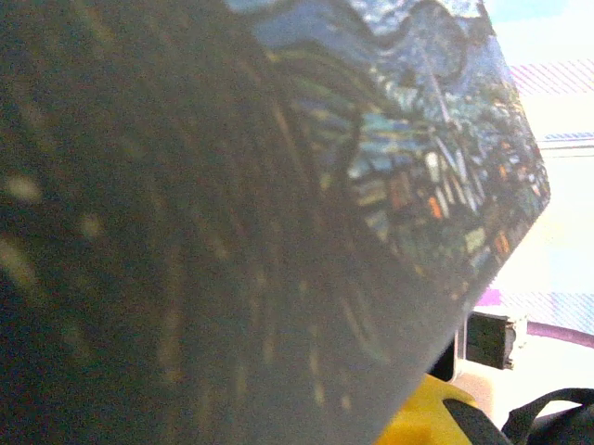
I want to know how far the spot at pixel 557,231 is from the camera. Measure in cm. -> 73.2 cm
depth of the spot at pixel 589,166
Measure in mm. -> 755 mm
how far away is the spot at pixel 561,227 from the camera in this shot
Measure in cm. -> 73.3 cm
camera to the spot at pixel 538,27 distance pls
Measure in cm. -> 49.4 cm
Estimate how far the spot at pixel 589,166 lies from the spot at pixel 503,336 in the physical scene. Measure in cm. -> 81.0 cm
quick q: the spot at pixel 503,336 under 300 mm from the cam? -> yep
